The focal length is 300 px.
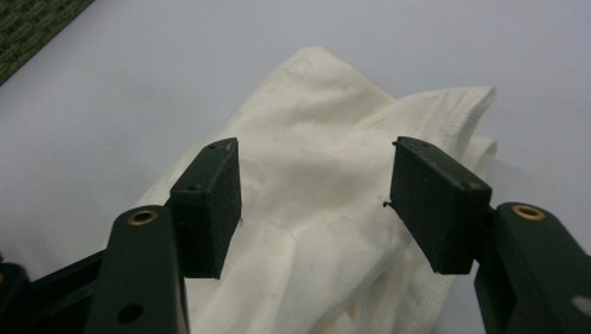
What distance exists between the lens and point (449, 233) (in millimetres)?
77

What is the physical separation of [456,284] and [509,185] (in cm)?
5.4

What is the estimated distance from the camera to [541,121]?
0.152 meters

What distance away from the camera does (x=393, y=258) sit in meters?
0.110

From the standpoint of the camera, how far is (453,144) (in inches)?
4.41

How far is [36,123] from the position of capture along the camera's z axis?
0.271 m

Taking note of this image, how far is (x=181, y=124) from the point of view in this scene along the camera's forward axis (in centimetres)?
21.8

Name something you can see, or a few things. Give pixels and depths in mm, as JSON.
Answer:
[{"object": "cloth", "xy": [314, 124], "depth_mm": 147}]

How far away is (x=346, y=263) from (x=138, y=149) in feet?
0.585

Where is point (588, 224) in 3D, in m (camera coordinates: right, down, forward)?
(0.123, 0.024, 0.127)

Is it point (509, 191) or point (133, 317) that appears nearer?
point (133, 317)

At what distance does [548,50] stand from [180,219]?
212mm

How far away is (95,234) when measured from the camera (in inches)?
7.55

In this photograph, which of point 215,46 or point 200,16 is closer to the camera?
point 215,46

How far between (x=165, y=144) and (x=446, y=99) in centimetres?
17.8

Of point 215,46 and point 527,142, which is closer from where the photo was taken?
point 527,142

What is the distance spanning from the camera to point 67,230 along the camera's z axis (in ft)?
0.654

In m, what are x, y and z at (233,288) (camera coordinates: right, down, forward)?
(-0.023, 0.046, 0.114)
